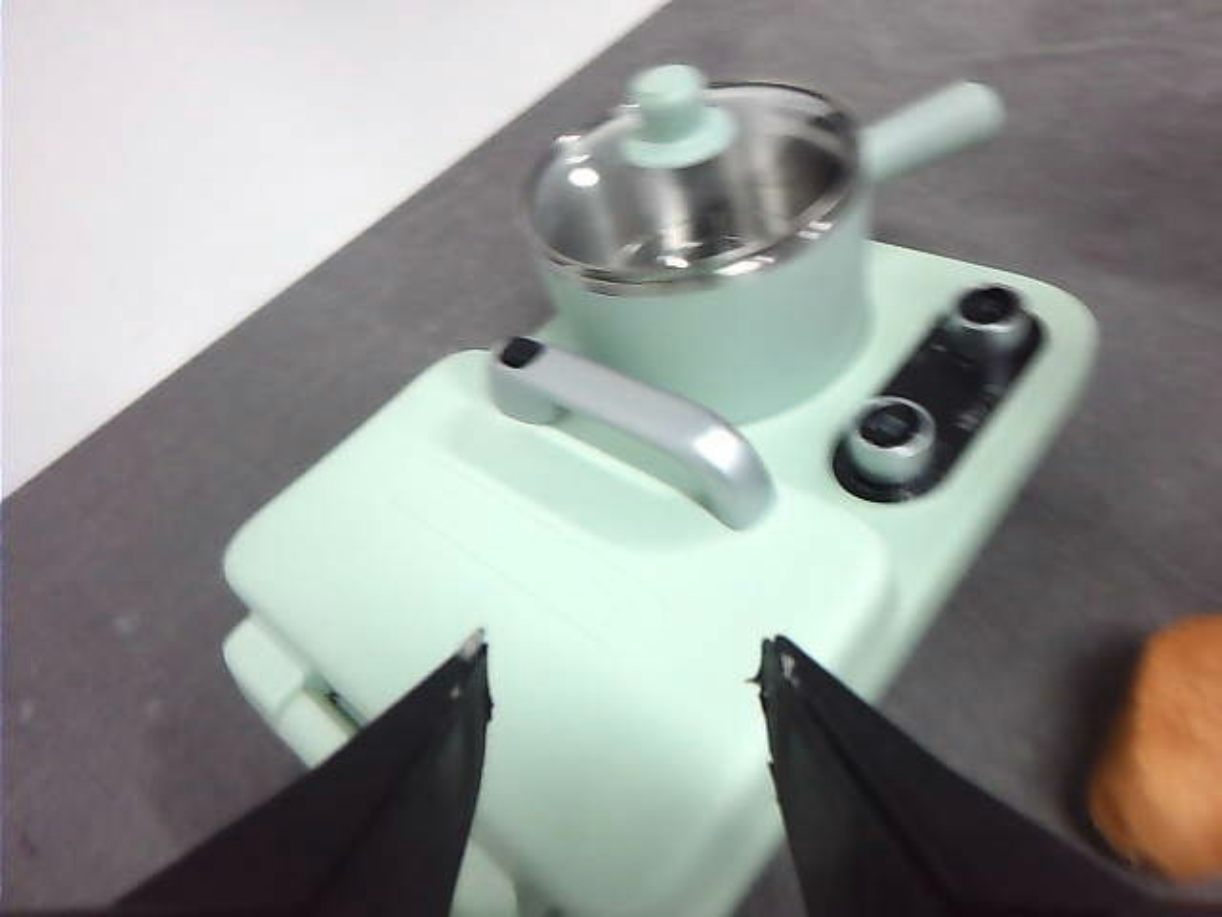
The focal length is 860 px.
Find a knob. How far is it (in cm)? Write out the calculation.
Pixel: (892, 430)
Opposite edges: (891, 396), (891, 484)
Apparent size = 484 − 396 = 88 px
Physical size ≈ 3.8 cm
Distance = focal length × physical size ÷ apparent size = 860 × 3.8 ÷ 88 = 37.1 cm
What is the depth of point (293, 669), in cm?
34.3
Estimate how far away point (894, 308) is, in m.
0.43
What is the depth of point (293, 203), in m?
0.69
